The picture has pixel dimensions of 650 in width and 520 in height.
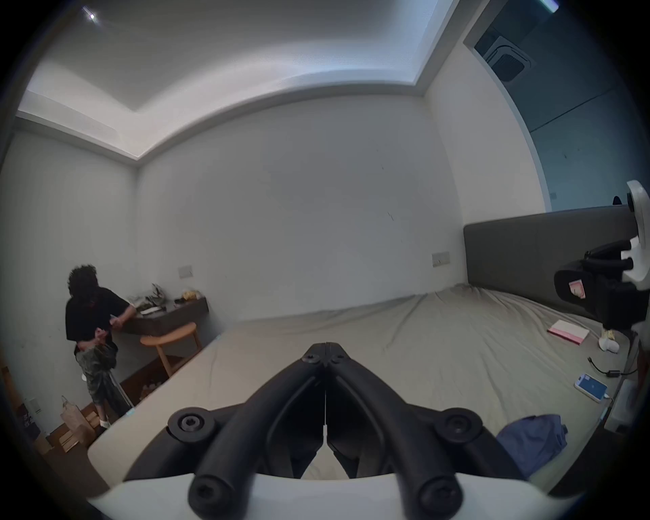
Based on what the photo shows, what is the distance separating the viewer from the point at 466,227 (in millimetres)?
1274

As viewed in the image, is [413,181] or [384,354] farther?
[413,181]

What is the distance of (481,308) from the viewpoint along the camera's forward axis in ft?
2.831

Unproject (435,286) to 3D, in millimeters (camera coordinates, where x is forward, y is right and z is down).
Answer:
(1393, 893, 207)

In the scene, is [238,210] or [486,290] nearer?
[486,290]

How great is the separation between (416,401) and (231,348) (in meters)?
0.972

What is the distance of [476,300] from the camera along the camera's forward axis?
0.991 metres

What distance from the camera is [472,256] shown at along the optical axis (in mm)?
1243

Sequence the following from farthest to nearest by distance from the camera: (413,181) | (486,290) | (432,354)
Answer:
1. (413,181)
2. (486,290)
3. (432,354)

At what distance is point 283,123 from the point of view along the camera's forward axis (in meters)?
1.350

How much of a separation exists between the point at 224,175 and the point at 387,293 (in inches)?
65.12

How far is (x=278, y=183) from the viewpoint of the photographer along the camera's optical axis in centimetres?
138.0

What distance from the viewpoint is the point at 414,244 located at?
1.378 metres

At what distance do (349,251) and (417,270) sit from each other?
1.860 feet

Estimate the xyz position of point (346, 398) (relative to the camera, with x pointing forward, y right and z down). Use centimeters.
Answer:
(7.1, 1.0, 6.1)

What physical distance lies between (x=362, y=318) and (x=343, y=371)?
1.168 metres

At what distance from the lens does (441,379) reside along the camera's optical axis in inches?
18.90

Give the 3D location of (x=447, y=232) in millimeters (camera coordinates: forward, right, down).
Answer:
(1362, 1003, -236)

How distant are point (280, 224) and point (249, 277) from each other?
473mm

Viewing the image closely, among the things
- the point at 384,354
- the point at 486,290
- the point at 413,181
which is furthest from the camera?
the point at 413,181

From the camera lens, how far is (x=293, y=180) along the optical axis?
137.5 centimetres

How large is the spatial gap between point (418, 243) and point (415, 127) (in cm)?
105.4
